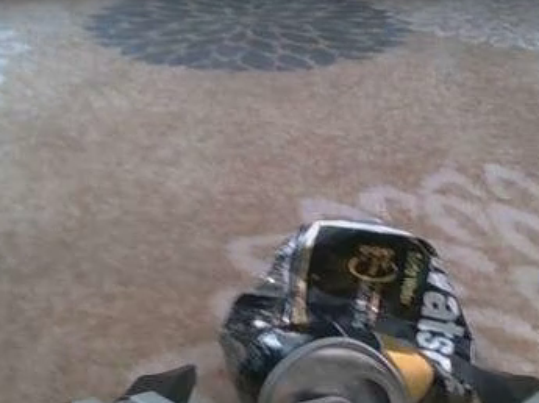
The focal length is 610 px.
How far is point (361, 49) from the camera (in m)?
0.635
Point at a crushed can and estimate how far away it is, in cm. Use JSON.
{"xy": [331, 374], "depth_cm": 19.7}
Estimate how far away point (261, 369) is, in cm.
21.3
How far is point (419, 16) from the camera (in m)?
0.757
